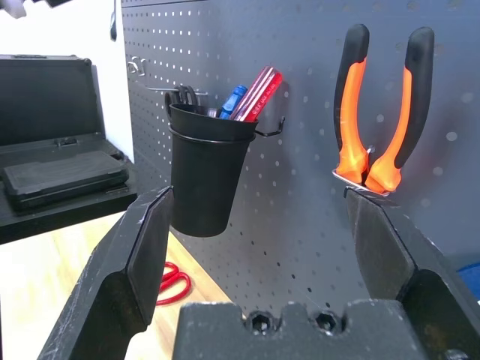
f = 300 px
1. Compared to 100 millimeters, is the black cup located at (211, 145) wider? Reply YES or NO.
NO
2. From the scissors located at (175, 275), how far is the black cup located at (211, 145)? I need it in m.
roughly 0.319 meters
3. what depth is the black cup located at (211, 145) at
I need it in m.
That's 0.257 meters.
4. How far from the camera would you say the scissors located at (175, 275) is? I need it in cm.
49.8 centimeters, roughly.
